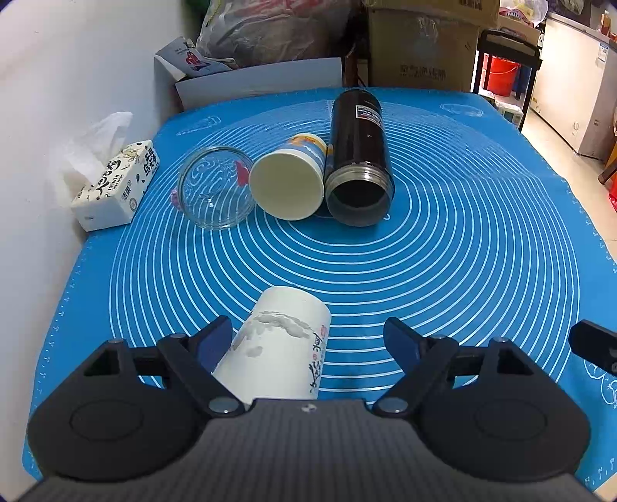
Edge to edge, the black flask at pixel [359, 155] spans 6.0 cm.
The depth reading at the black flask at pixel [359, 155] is 24.5 cm.
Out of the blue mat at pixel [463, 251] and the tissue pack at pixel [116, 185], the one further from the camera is the tissue pack.
